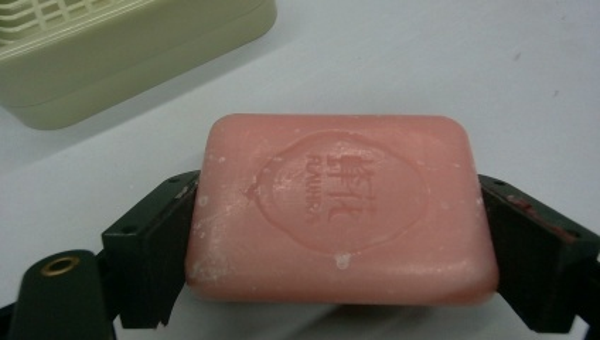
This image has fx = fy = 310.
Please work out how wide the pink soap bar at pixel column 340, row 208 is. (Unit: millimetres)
47

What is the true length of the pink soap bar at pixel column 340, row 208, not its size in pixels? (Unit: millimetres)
71

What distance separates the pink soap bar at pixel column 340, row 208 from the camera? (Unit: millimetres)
73

